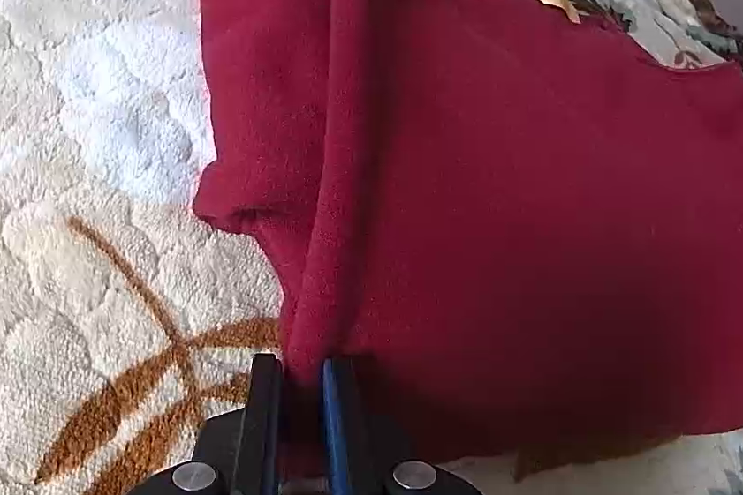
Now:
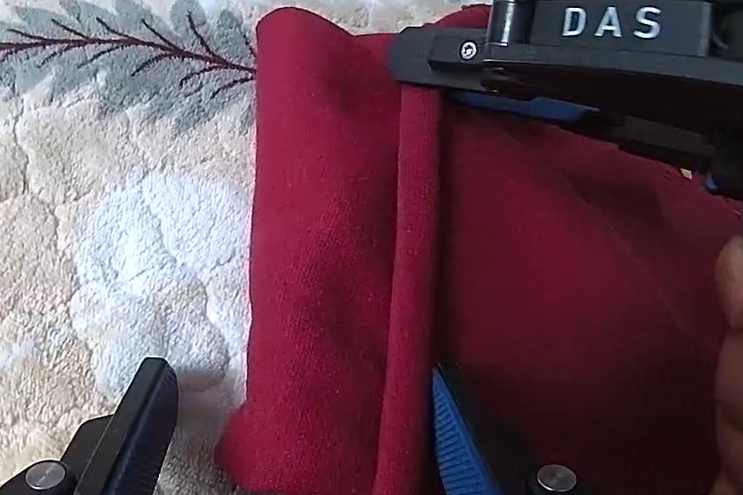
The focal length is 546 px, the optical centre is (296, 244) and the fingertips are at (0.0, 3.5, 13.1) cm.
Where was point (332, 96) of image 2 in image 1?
out of view
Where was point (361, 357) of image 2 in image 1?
[304, 109]
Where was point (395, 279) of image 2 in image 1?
[331, 55]
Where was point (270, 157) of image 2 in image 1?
out of view
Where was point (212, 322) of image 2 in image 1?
[174, 118]
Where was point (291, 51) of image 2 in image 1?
out of view
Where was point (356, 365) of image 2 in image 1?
[300, 115]
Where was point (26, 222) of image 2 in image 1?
[16, 66]
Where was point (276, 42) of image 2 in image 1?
out of view
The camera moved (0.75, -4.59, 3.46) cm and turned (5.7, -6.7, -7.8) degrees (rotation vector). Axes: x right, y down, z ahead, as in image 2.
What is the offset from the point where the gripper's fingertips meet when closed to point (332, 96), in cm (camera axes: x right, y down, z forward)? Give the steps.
Match in image 1: out of view, so can't triangulate
Estimated depth ≈ 14.7 cm
Right of the camera = (x - centre x) · depth / focal length = (332 - 296) · 14.7 / 546 = 1.0 cm
Down from the camera = (y - centre y) · depth / focal length = (96 - 244) · 14.7 / 546 = -4.0 cm
From the fingertips = (right, down, depth) - fingertips = (1.0, -4.0, 14.7) - (0.0, 3.5, 13.1) = (1.0, -7.5, 1.6) cm
Between the fingers? no
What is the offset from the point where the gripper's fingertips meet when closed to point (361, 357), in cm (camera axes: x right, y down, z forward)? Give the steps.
Match in image 1: (304, 109)
Lens distortion: small
Corrected for the turn = (304, 109) rotated by (-5.7, 6.7, 7.8) degrees = (382, 171)
Disparity in y = 171 - 357 = -186 px
Pixels from centre = 171 - 244 = -73 px
Depth = (focal length · move down - pixels from centre · move ahead) / disparity = (546 · (-4.59) - (-73) · 3.46) / (-186) = (-2506.14 - (-252.58)) / (-186) = -2253.56 / (-186) = 12.1 cm
Right of the camera = (x - centre x) · depth / focal length = (361 - 296) · 12.1 / 546 = 1.4 cm
Down from the camera = (y - centre y) · depth / focal length = (357 - 244) · 12.1 / 546 = 2.5 cm
From the fingertips = (right, down, depth) - fingertips = (1.4, 2.5, 12.1) - (0.0, 3.5, 13.1) = (1.4, -1.0, -1.0) cm
Between the fingers? maybe
